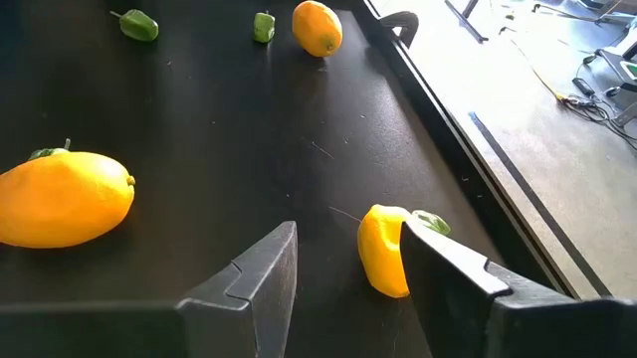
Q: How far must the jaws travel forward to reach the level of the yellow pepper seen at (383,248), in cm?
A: 10.0 cm
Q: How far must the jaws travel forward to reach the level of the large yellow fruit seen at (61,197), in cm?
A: 7.2 cm
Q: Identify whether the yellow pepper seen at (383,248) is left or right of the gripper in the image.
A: right
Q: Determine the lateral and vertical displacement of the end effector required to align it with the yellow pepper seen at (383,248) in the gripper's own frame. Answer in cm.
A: 3.1 cm right / 6.8 cm down
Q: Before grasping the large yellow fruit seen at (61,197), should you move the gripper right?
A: no
